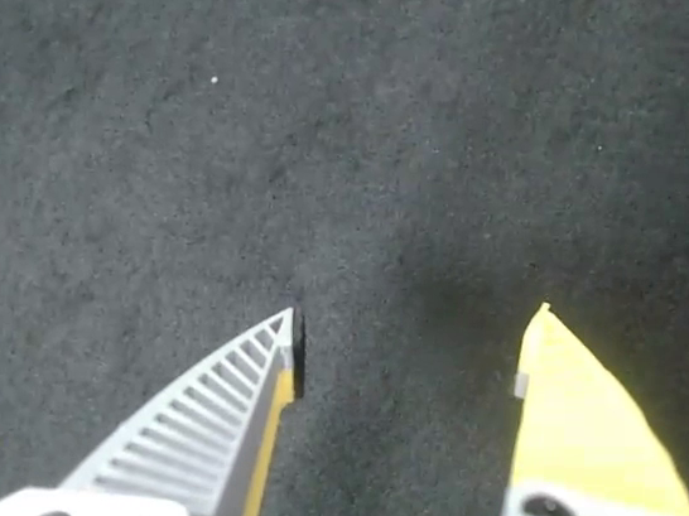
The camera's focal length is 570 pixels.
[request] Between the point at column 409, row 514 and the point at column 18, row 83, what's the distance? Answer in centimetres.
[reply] 18.0 cm.
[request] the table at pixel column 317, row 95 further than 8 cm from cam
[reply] Yes.
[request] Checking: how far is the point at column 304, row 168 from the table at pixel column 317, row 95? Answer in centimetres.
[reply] 2.2 cm.
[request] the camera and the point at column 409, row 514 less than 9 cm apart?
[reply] No.
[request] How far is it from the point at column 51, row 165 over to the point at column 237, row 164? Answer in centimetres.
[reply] 6.0 cm.
